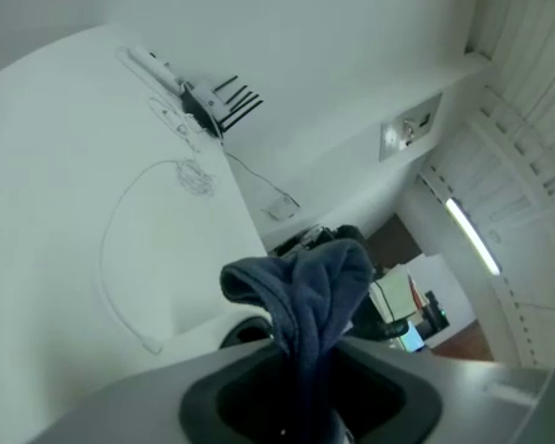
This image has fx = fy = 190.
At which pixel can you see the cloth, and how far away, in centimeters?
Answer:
(309, 284), 9.5 centimetres
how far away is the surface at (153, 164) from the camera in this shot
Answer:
30.5 centimetres
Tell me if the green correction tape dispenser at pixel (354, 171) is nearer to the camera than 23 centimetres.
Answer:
I don't see any green correction tape dispenser in this image.
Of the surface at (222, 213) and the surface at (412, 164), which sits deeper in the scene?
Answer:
The surface at (412, 164)
